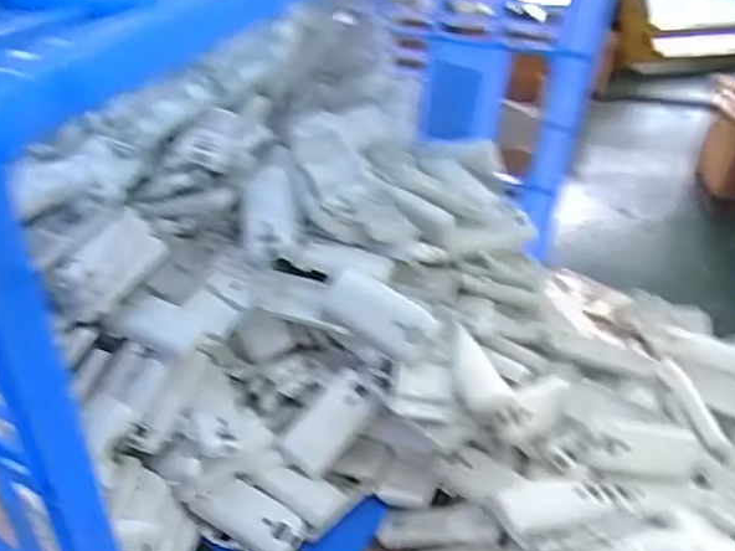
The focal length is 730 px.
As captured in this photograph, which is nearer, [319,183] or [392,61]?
[319,183]

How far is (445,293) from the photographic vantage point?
70.7 centimetres

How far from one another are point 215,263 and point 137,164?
105 millimetres

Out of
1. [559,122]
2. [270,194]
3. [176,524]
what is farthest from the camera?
[559,122]

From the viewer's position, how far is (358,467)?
2.054ft

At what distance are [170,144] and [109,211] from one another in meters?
0.104

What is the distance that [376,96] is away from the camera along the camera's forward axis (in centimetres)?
76.5

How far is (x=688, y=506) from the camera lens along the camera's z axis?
0.621 metres

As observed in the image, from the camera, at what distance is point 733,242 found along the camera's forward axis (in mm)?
2292

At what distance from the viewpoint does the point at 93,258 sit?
52.9cm

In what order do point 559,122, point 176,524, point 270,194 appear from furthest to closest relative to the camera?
point 559,122
point 270,194
point 176,524

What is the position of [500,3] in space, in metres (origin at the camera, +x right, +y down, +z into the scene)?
(0.106, -0.237, 0.736)

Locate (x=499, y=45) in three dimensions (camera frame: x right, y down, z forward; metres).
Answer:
(0.108, -0.205, 0.750)

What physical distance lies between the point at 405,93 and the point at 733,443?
1.434ft

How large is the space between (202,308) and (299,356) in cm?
10.3

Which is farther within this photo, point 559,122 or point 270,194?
point 559,122

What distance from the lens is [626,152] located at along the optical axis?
8.459 ft

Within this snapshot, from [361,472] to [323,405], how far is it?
7.1 cm

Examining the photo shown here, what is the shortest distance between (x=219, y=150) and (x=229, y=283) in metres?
0.110

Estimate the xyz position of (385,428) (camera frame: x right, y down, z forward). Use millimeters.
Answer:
(10, 134, 634)

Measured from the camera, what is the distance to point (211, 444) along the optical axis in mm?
551

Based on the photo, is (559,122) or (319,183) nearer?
(319,183)

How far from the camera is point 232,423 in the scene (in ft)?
1.922
